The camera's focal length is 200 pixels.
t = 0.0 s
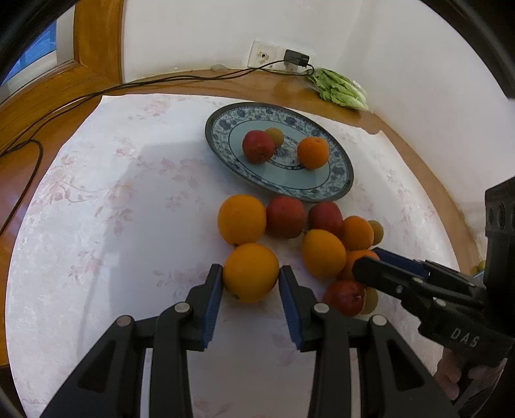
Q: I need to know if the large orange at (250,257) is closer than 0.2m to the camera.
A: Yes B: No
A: A
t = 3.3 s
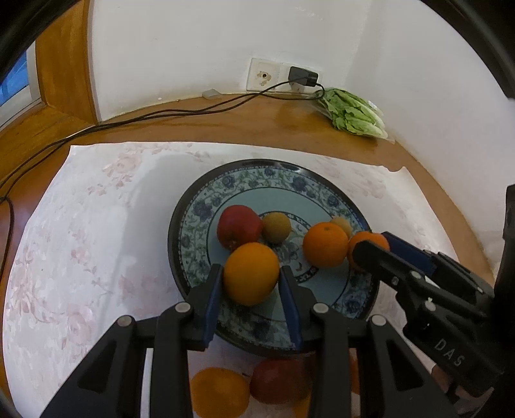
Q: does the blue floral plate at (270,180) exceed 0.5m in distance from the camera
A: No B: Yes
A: A
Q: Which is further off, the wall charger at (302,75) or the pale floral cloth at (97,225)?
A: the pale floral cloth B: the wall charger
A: B
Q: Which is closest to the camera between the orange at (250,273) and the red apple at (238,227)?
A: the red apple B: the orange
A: B
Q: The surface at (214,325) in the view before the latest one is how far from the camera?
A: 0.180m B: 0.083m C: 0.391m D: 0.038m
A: B
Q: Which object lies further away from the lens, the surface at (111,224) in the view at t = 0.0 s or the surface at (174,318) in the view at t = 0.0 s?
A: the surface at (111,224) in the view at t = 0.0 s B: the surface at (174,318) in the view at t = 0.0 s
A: A
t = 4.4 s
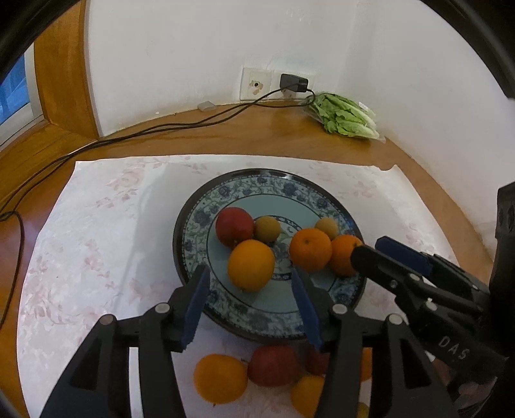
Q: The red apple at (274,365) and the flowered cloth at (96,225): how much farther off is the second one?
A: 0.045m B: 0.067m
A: B
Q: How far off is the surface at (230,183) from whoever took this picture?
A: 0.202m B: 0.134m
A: A
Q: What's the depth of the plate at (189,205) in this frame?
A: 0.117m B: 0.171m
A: B
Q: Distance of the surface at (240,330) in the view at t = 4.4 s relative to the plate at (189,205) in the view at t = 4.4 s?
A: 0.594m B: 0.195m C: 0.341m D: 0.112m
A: D
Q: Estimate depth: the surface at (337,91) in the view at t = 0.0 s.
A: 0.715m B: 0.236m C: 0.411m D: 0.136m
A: C
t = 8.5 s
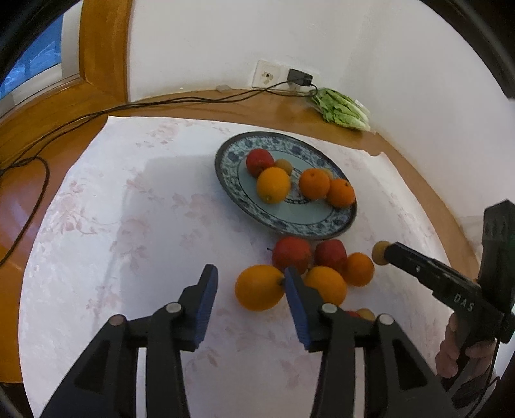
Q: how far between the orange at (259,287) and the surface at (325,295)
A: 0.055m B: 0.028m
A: A
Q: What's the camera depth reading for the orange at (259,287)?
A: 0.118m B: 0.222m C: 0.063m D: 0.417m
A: A
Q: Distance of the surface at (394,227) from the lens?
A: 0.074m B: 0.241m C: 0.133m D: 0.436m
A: B
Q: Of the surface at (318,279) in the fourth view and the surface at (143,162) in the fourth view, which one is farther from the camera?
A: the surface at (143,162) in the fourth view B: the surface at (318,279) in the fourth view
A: A
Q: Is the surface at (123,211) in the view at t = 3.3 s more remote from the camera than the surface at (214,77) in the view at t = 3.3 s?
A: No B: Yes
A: A
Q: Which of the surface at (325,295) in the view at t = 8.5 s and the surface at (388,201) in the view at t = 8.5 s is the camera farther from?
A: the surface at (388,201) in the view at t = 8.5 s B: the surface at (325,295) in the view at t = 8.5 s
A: A
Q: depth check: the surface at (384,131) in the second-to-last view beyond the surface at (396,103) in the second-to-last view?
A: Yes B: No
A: A
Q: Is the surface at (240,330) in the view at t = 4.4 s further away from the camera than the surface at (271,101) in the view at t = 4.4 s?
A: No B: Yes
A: A
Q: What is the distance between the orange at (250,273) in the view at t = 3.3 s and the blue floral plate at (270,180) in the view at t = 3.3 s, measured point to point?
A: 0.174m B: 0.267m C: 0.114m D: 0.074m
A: C
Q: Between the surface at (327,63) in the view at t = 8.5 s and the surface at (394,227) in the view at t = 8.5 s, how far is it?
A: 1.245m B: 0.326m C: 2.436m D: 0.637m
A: D
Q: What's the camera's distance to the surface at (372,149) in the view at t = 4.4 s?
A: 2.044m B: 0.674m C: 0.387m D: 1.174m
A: C
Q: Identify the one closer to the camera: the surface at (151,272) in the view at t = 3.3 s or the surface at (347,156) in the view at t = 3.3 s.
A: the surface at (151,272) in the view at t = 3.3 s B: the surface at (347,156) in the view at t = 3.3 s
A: A
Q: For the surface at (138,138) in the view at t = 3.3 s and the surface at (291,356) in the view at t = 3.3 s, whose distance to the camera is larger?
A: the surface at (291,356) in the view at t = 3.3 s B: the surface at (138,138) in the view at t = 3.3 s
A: B
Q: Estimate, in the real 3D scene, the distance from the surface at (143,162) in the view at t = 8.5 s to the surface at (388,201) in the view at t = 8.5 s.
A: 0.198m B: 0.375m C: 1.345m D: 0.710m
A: B
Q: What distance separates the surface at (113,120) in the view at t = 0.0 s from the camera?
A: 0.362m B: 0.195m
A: B
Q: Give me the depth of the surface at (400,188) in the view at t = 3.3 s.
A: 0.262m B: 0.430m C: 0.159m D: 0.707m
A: A
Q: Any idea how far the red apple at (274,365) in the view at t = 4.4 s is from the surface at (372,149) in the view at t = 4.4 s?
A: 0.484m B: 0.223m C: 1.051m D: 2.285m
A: A
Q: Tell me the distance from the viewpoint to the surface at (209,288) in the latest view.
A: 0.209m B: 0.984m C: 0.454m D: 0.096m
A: D
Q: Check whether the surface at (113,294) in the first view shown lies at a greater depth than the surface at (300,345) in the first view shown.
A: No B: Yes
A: B
